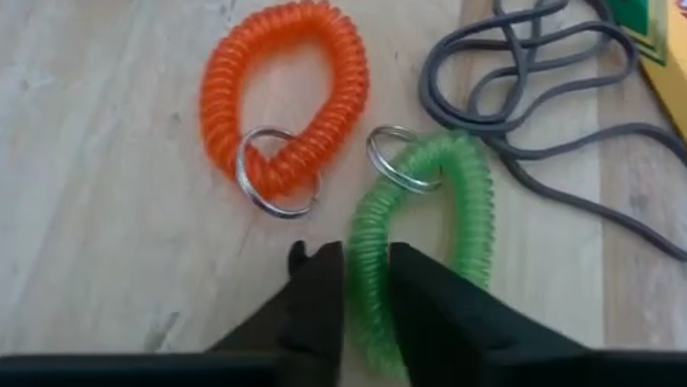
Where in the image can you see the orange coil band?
[288,85]

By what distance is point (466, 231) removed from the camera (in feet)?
0.298

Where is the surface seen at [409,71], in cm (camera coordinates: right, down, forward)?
(1.5, -2.7, 9.9)

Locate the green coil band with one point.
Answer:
(411,237)

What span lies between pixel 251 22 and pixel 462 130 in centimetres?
5.0

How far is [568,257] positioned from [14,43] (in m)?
0.130

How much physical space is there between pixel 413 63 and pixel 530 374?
0.071 metres

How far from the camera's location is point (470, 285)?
3.19 inches

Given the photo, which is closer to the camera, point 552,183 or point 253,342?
point 253,342

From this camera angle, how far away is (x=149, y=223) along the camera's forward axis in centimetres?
9.2

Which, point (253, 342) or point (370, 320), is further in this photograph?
point (370, 320)

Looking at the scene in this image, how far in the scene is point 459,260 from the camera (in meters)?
0.090

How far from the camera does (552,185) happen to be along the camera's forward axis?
0.096 m

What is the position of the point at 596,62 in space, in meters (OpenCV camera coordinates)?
(0.060, -0.031, 0.106)

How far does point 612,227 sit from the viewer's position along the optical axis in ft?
0.320

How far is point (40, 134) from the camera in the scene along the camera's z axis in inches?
3.59

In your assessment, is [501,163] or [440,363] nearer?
[440,363]

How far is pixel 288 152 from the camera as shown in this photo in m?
0.088
